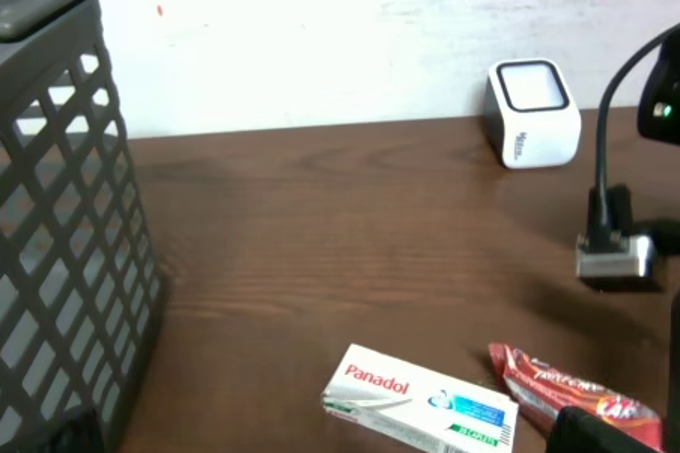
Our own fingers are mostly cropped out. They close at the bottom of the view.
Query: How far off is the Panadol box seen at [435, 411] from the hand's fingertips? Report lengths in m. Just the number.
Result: 0.257
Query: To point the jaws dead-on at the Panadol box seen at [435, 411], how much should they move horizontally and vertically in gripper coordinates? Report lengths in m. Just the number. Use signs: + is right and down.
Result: 0.074, 0.166
